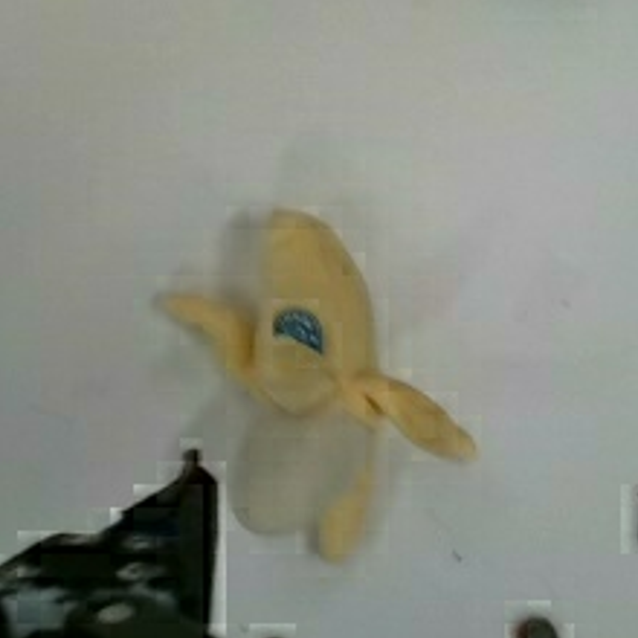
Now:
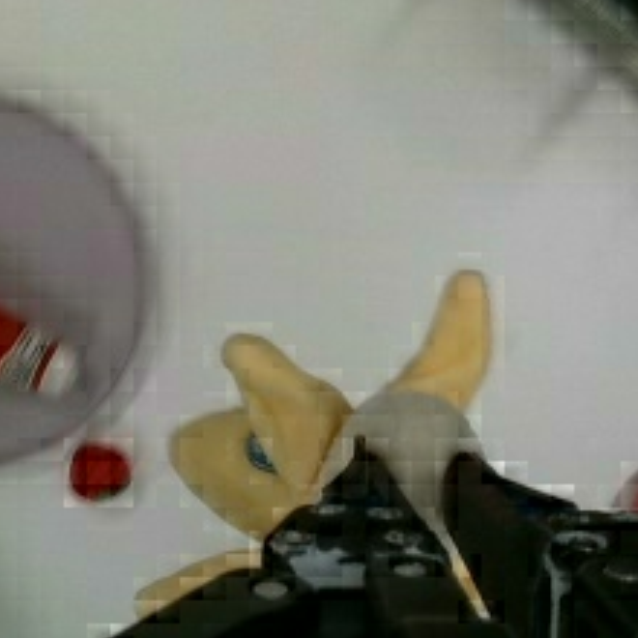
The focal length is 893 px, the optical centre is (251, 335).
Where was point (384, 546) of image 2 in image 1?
on the gripper
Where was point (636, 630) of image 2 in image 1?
on the gripper
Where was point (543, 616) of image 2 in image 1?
on the gripper
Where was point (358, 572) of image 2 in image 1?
on the gripper
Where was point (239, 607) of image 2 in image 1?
on the gripper
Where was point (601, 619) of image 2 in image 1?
on the gripper
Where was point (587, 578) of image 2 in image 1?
on the gripper
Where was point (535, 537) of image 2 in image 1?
on the gripper
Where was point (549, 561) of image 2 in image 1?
on the gripper
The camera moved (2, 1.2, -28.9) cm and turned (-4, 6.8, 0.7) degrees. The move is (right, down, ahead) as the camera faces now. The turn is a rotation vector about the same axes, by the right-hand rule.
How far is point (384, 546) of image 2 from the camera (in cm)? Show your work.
In image 1: it moves with the camera, so can't triangulate
Depth by eye ≈ 12.3 cm
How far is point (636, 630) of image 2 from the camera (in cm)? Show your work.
In image 1: it moves with the camera, so can't triangulate
Depth by eye ≈ 10.4 cm
